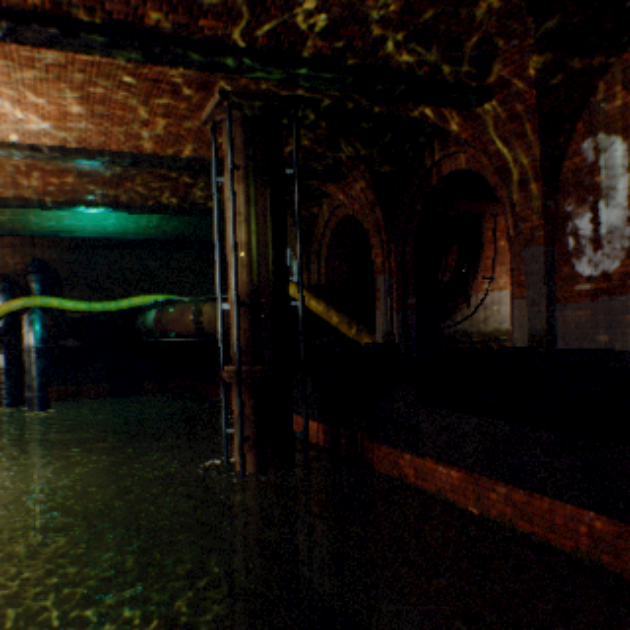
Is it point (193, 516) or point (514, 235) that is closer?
point (514, 235)

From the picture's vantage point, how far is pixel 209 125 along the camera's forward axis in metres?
11.2

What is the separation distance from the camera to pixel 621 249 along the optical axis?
8.10 meters

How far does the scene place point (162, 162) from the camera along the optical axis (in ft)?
40.0

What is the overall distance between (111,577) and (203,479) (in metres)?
6.60

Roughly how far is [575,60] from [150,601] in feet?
46.7

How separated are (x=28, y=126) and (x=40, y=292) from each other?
14355 millimetres

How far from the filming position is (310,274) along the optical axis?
18529mm

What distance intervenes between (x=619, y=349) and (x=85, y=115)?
8.97 metres

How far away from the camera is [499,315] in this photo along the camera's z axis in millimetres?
21006

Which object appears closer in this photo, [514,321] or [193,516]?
[514,321]

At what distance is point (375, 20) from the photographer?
7.32 meters

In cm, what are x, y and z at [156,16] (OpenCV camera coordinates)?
(-164, -315, 703)

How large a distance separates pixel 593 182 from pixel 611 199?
43cm

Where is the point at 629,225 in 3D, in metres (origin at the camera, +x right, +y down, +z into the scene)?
(4.15, -1.17, 7.97)

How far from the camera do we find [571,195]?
8.93 metres

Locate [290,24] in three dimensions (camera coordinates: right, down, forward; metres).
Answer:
(-0.23, -3.25, 7.30)

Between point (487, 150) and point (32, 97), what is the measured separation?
6.98 m

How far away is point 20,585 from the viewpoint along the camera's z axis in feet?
55.4

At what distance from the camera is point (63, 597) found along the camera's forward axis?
15686 millimetres
